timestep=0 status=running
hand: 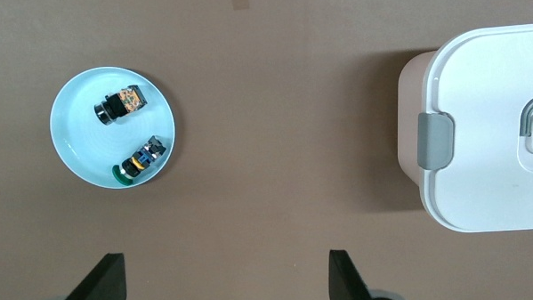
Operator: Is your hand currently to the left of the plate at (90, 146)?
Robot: No
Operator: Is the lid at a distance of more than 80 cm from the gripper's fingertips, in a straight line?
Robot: No
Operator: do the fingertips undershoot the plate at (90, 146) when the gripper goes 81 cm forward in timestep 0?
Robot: No
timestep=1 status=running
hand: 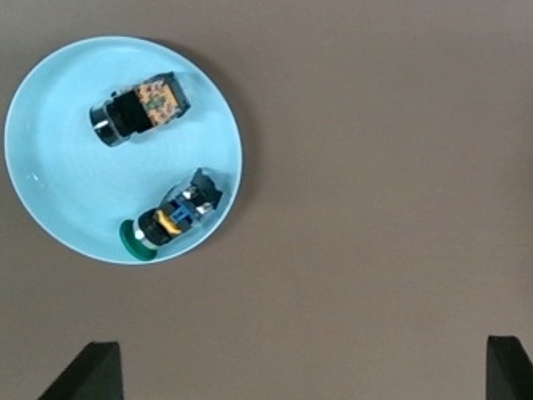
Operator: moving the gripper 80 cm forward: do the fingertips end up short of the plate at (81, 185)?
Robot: No
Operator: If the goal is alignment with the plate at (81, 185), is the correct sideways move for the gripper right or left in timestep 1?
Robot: Left
